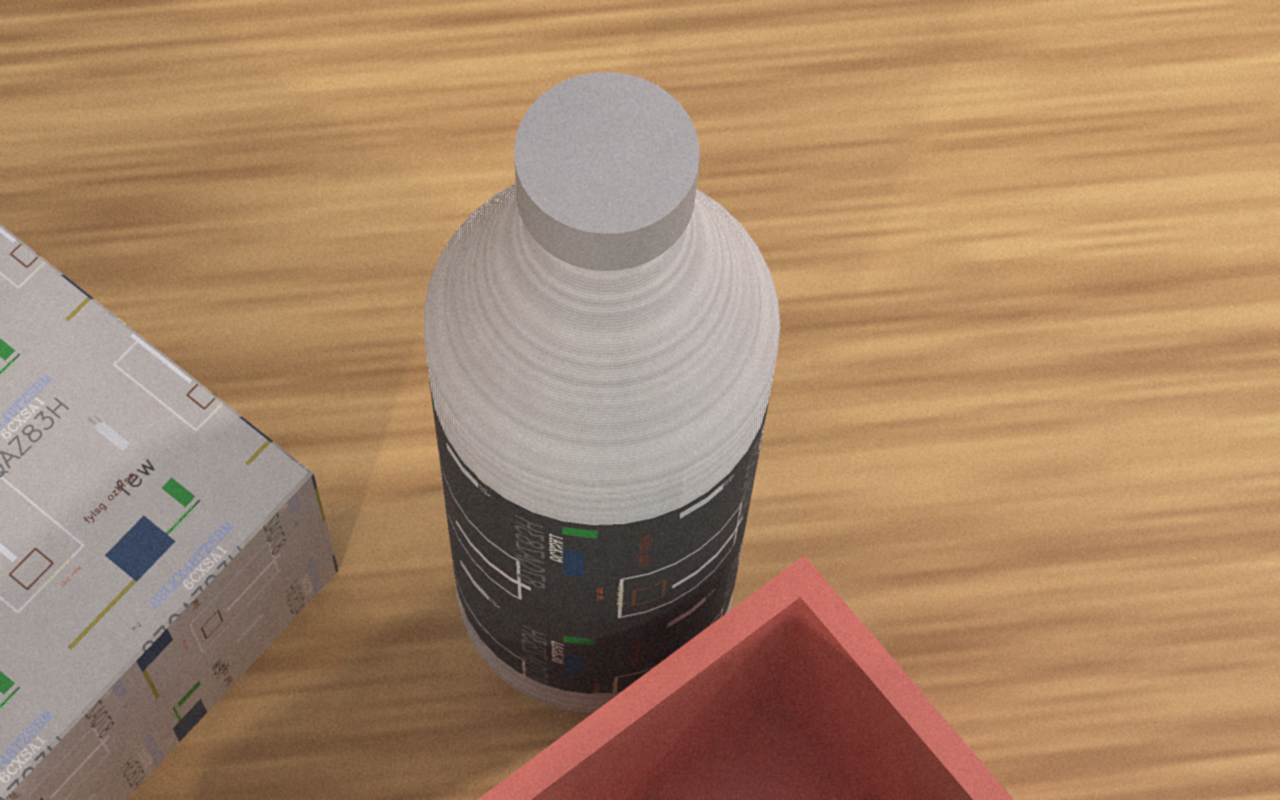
- lens-to-pixel (20,550) distance: 20.0 inches
- camera-to-bottle at pixel (598,395) distance: 16.5 inches
- camera-to-pixel (702,540) distance: 18.8 inches
- pixel (442,776) distance to camera: 21.8 inches
- camera proximity pixel (19,332) vs pixel (680,462): Pixel (680,462)
- sensor-to-pixel (134,549) distance: 20.0 inches
- estimated depth of pixel (22,743): 19.3 inches
- pixel (22,743) to the bottle at pixel (598,395) dist: 6.1 inches
